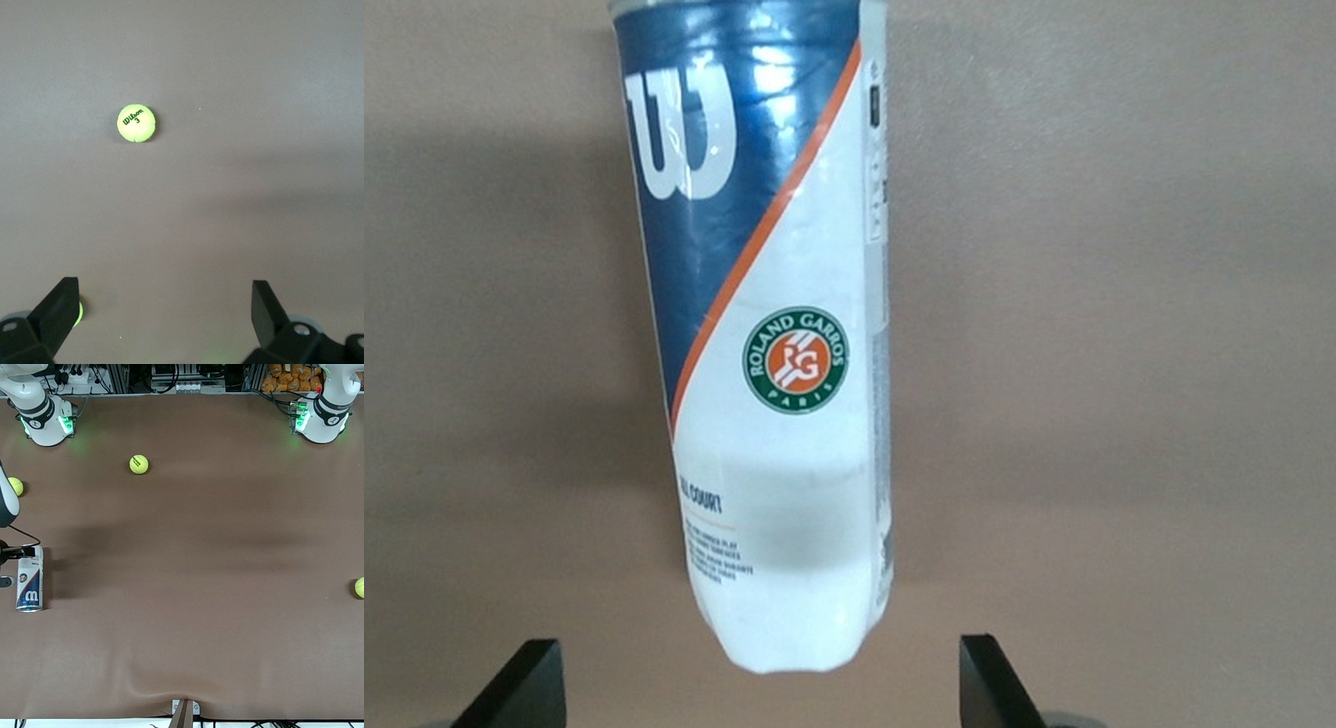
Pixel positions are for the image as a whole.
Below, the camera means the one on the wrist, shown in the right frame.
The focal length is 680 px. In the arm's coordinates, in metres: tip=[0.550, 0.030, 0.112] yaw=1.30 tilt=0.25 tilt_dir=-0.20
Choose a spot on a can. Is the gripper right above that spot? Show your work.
Can: pixel (769, 383)
Where the gripper would land: (766, 544)
Offset right in the image ≈ 0.002 m
Offset up in the image ≈ 0.053 m
Image right, in the arm's axes = (cos(yaw), sin(yaw)) = (cos(1.30), sin(1.30)) = (0.267, 0.964)
Image up, in the arm's axes = (-sin(yaw), cos(yaw)) = (-0.964, 0.267)
Move = offset right × image right + offset up × image up = 0.002 × (0.267, 0.964) + 0.053 × (-0.964, 0.267) = (-0.051, 0.016) m
Goal = tip + move = (0.550, 0.030) + (-0.051, 0.016) = (0.499, 0.046) m
Distance to move = √((-0.051)² + 0.016²) = 0.053 m
Lined up (within 0.02 m)? 0.053 ≥ 0.02, so no
